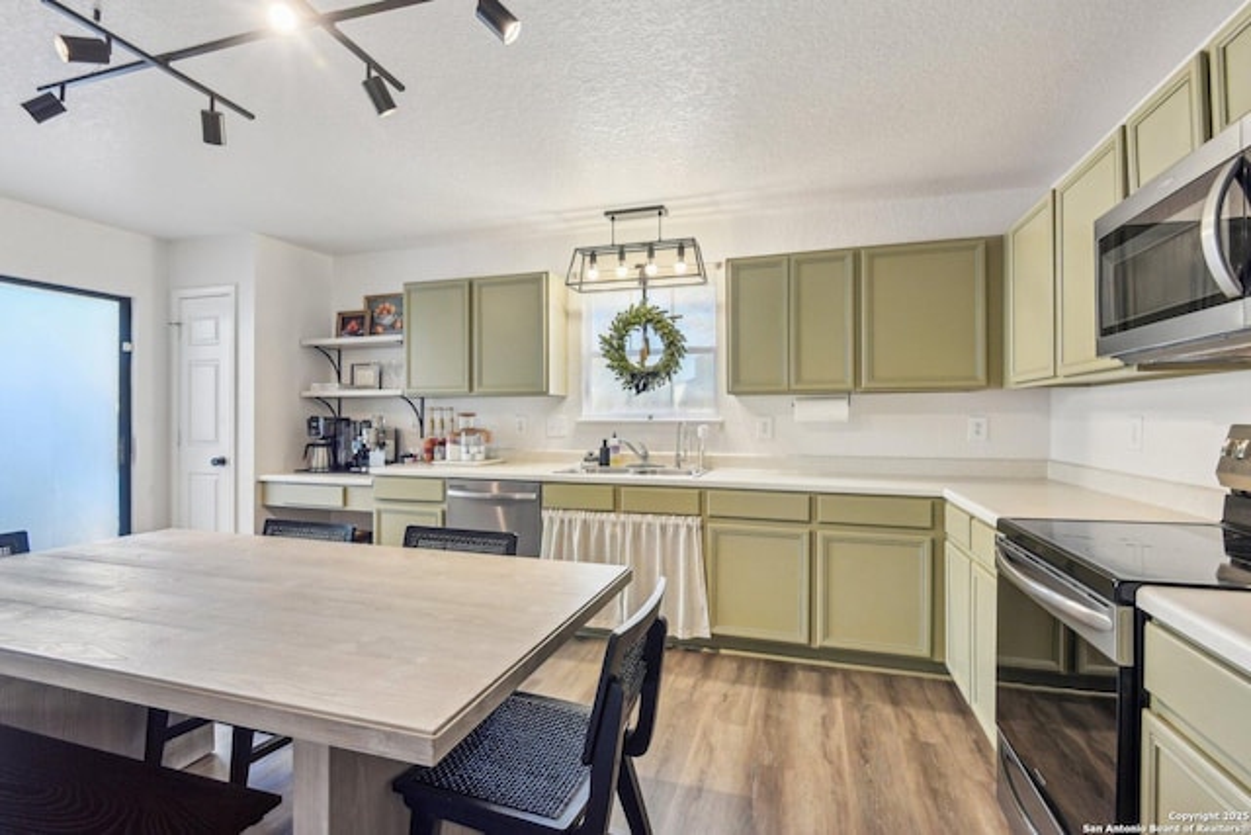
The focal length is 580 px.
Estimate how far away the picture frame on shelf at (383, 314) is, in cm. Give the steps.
Edges: (383, 294), (383, 335)
Physical size ≈ 31.0 cm
Size in the image = 335 − 294 = 41 px
Distance = focal length × physical size / size in the image = 580 × 31.0 / 41 = 438.5 cm
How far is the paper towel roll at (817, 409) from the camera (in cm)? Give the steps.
Edges: (792, 409), (849, 409)
Physical size ≈ 32.9 cm
Size in the image = 849 − 792 = 57 px
Distance = focal length × physical size / size in the image = 580 × 32.9 / 57 = 334.8 cm
